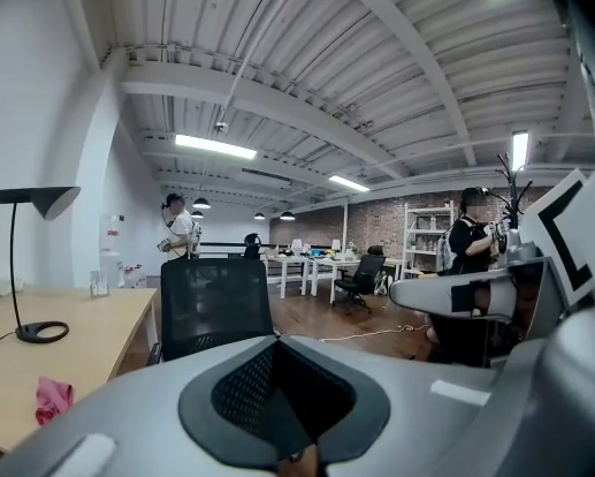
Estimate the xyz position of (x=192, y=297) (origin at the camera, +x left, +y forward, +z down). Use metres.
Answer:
(0.441, 0.628, 0.250)

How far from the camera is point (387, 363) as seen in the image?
0.066 m

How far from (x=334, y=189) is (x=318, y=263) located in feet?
9.014

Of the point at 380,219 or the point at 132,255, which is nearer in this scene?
the point at 132,255

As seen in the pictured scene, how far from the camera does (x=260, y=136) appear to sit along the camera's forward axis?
295.6 centimetres

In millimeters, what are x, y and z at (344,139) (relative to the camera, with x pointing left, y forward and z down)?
(-748, 2519, -1515)

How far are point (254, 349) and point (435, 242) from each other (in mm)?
4263

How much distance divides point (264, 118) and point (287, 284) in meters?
3.503

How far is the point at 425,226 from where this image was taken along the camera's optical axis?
3682 mm

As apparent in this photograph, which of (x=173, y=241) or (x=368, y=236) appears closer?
(x=173, y=241)

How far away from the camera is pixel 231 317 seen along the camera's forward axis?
684mm

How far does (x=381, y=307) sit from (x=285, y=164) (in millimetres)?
3748

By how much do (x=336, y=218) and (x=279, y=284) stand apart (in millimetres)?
3007

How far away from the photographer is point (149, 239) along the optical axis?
133.65 inches

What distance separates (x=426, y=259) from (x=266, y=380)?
4.606 meters

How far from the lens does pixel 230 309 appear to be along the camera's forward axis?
694 mm

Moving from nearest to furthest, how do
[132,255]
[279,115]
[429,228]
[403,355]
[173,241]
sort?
[403,355] < [173,241] < [279,115] < [132,255] < [429,228]

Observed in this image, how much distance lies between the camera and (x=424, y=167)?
3.618m

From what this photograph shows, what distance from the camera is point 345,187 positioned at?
513.8cm

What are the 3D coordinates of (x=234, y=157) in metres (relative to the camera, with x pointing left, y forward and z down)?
(1.310, 3.416, -1.767)

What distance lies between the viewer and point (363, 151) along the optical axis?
279.9 cm

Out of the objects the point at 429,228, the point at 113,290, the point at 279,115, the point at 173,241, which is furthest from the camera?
the point at 429,228

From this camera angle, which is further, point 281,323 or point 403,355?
point 281,323
